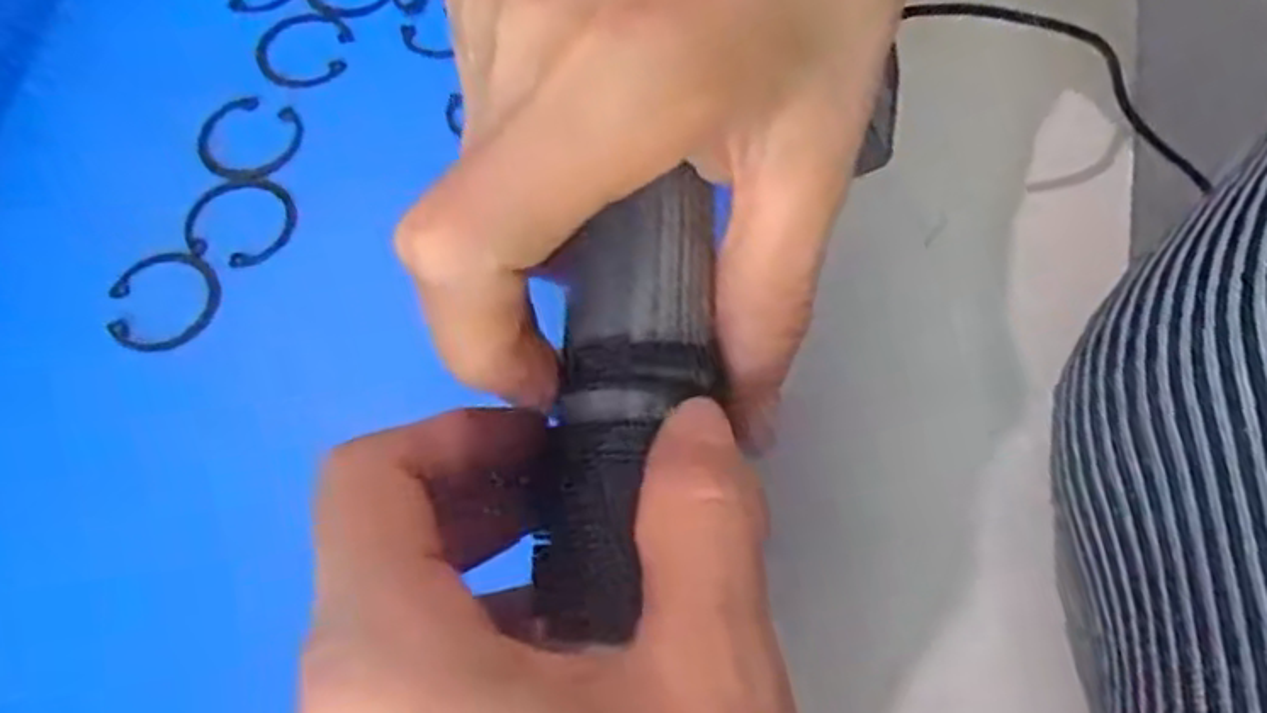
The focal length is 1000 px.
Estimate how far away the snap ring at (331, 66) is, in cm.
37.2
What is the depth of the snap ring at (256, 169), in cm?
35.6
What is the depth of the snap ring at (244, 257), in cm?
33.9
